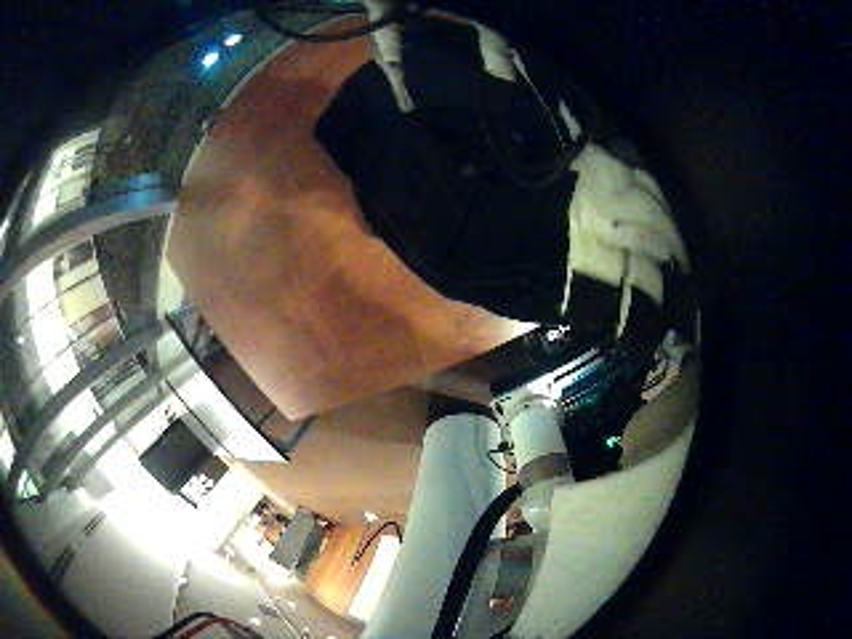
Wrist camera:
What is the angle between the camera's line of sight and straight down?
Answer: Roughly 22 deg
